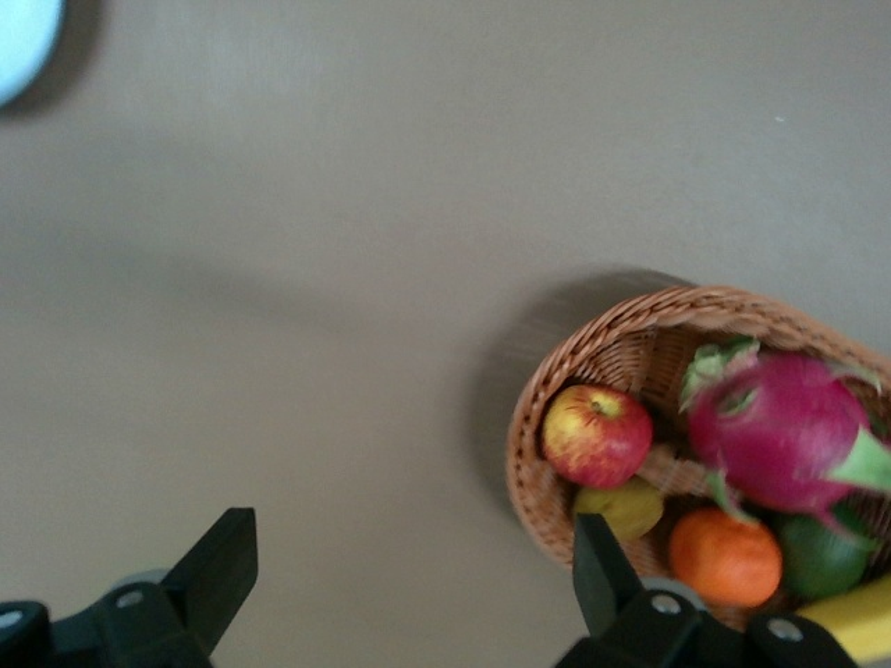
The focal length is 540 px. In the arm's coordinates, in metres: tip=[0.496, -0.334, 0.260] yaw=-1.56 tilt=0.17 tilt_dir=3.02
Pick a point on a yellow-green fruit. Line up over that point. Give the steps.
Yellow-green fruit: pixel (632, 507)
Where the gripper would land: (443, 332)
Gap right in the image ≈ 0.136 m
Gap up in the image ≈ -0.117 m
Image right, in the arm's axes = (cos(yaw), sin(yaw)) = (cos(-1.56), sin(-1.56)) = (0.011, -1.000)
Image up, in the arm's axes = (-sin(yaw), cos(yaw)) = (1.000, 0.011)
Move = gap right × image right + gap up × image up = 0.136 × (0.011, -1.000) + (-0.117) × (1.000, 0.011) = (-0.116, -0.137) m
New position = tip + move = (0.496, -0.334) + (-0.116, -0.137) = (0.380, -0.471) m
Distance to move = √((-0.116)² + (-0.137)²) = 0.180 m
Lined up already (within 0.02 m)? 0.180 ≥ 0.02, so no
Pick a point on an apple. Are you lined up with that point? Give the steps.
Apple: pixel (599, 427)
Where the gripper would land: (443, 332)
Gap right in the image ≈ 0.103 m
Gap up in the image ≈ -0.046 m
Image right, in the arm's axes = (cos(yaw), sin(yaw)) = (cos(-1.56), sin(-1.56)) = (0.011, -1.000)
Image up, in the arm's axes = (-sin(yaw), cos(yaw)) = (1.000, 0.011)
Move = gap right × image right + gap up × image up = 0.103 × (0.011, -1.000) + (-0.046) × (1.000, 0.011) = (-0.045, -0.104) m
New position = tip + move = (0.496, -0.334) + (-0.045, -0.104) = (0.451, -0.438) m
Distance to move = √((-0.045)² + (-0.104)²) = 0.113 m
Lined up (within 0.02 m)? 0.113 ≥ 0.02, so no
